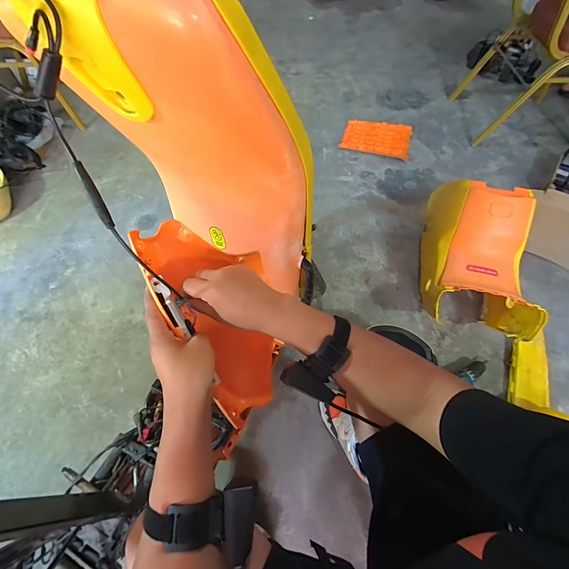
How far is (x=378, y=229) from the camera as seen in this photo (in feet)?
4.04

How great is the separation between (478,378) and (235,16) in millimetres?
1005

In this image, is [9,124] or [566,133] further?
[566,133]

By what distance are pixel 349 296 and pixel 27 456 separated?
1.03 meters

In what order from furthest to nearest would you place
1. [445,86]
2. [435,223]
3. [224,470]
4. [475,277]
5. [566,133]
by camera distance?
[445,86] → [566,133] → [435,223] → [475,277] → [224,470]

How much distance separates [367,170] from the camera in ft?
4.66

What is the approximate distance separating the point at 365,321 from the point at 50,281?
1.11m

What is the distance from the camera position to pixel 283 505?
767 mm

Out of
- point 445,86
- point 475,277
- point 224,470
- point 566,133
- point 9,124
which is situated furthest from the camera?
point 445,86

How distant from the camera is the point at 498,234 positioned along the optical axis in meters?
0.89

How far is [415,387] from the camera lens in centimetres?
36.7

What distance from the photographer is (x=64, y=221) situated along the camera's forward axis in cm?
127.3

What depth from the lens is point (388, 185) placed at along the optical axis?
53.94 inches

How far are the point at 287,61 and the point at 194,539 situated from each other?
2469 millimetres

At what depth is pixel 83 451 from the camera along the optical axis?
2.678 ft

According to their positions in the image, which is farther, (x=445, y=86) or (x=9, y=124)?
(x=445, y=86)

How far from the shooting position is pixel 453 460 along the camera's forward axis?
0.32 m

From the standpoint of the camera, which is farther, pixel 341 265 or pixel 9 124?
pixel 9 124

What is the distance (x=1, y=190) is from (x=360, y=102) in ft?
5.86

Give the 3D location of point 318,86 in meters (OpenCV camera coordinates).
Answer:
(0.202, -1.178, 1.829)

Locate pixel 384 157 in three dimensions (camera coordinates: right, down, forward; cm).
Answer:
(48.3, -61.3, 148.5)

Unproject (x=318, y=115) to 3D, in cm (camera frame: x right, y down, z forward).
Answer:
(18.3, -92.3, 167.9)

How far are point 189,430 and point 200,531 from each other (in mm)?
90
